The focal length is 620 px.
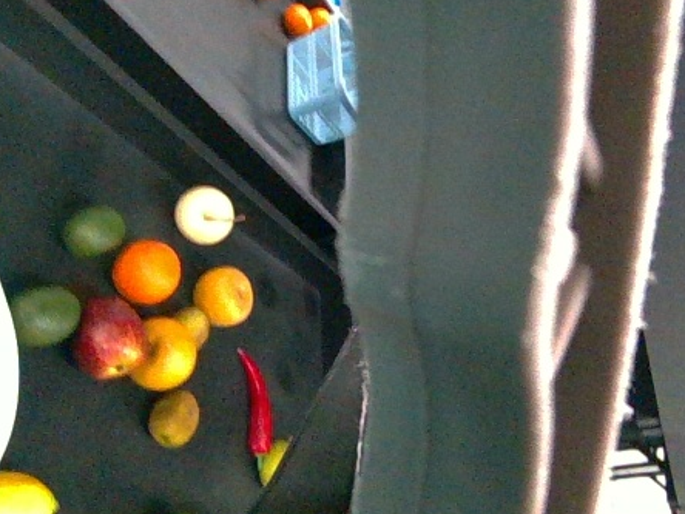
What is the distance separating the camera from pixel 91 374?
647 millimetres

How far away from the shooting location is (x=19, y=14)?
63.4 centimetres

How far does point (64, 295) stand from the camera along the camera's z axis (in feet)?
2.007

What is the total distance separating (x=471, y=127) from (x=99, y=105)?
78.6cm

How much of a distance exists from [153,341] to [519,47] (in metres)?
0.698

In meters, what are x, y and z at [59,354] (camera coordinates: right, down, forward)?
(-0.295, 0.101, 0.641)

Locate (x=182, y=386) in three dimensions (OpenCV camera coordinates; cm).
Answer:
(-20.9, 16.8, 81.0)

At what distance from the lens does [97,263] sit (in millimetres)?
721

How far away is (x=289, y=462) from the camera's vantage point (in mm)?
77

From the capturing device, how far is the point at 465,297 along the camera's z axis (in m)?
0.062

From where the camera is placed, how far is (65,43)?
0.672 meters

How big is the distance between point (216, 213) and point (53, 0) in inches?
13.23

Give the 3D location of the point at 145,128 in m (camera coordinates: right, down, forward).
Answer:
(-0.261, -0.170, 0.801)

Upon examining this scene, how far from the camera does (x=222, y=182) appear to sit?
2.994 ft

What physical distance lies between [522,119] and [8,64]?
751 millimetres

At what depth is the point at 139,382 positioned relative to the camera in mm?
702
